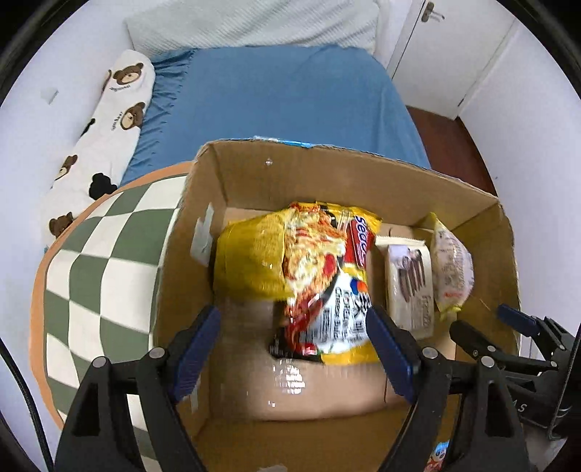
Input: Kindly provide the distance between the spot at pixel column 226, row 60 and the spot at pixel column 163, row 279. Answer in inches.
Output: 46.6 in
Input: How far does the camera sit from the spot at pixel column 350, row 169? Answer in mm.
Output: 174 mm
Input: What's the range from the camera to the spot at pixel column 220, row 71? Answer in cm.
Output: 77.3 cm
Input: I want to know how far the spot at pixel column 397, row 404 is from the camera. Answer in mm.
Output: 191 mm
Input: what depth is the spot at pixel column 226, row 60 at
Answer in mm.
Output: 796 mm
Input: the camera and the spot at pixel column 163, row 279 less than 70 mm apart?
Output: no
